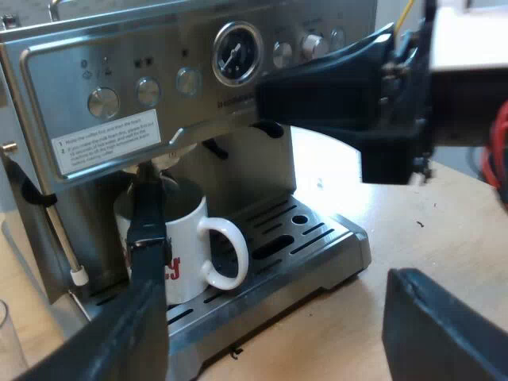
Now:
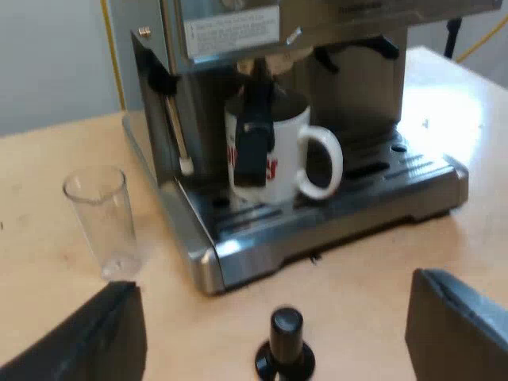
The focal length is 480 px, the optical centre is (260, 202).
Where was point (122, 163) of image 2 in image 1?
[4, 277]
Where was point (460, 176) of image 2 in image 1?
[361, 240]
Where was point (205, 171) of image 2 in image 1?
[102, 274]
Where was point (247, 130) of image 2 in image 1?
[138, 245]
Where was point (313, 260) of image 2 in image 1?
[234, 355]
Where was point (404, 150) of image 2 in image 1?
[305, 221]
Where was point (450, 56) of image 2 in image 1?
hidden
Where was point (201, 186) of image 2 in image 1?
[99, 293]
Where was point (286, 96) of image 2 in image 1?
[178, 187]
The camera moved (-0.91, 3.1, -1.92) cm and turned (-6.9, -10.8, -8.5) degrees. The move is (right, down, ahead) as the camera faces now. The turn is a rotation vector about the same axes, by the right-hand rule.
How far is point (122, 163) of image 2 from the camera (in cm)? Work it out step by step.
Same point in image 1: (4, 277)
Lens distortion: small
Without the rotation = (4, 277) rotated by (6.9, 10.8, 8.5) degrees = (109, 186)
Disparity in y = 186 − 163 = 23 px
Pixels from centre = 186 − 202 = -16 px
Depth = (focal length × move down − pixels from centre × move ahead) / disparity = (480 × 3.1 − (-16) × (-1.92)) / 23 = (1488 − 30.72) / 23 = 1457.28 / 23 = 63.4 cm
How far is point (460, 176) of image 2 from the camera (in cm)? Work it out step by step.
Same point in image 1: (361, 240)
Lens distortion: small
Without the rotation = (361, 240) rotated by (6.9, 10.8, 8.5) degrees = (457, 205)
Disparity in y = 205 − 176 = 29 px
Pixels from centre = 205 − 202 = 3 px
Depth = (focal length × move down − pixels from centre × move ahead) / disparity = (480 × 3.1 − 3 × (-1.92)) / 29 = (1488 − (-5.76)) / 29 = 1493.76 / 29 = 51.5 cm
